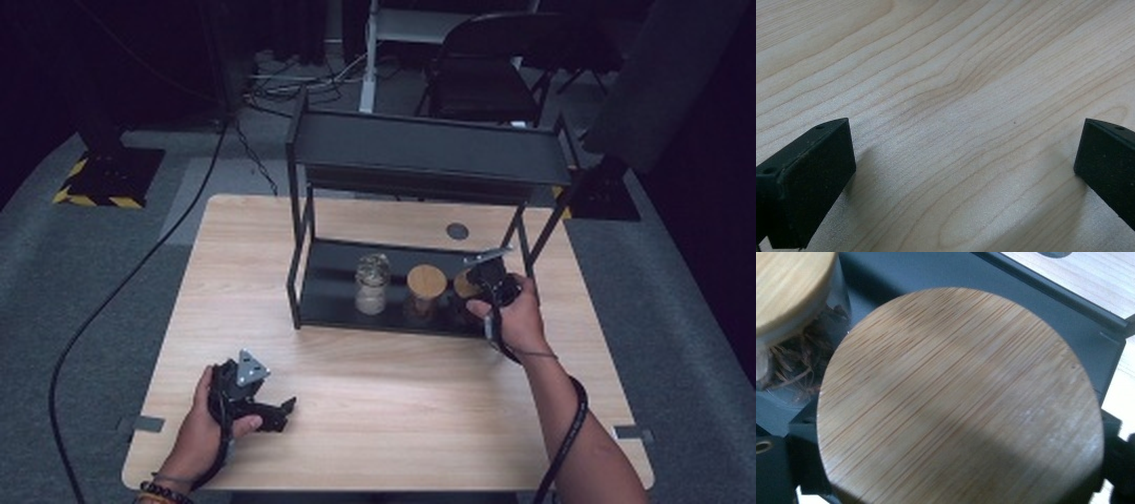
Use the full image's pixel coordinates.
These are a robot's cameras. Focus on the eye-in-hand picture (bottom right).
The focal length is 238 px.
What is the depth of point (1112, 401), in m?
0.171
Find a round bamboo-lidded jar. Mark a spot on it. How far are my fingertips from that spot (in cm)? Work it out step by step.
Where the fingertips would meet: pixel (937, 391), depth ≈ 11.2 cm
Round bamboo-lidded jar: pixel (961, 401), depth ≈ 5.2 cm
Forward = object depth − fingertip depth = 5.2 − 11.2 = -6.0 cm
Right of the fingertips ≈ 0.0 cm
Down from the fingertips ≈ -0.2 cm
Total distance = √(forward² + right² + down²) = √((-6.0)² + 0.0² + (-0.2)²) = 6.0 cm
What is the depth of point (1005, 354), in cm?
5.6
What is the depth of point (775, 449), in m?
0.064
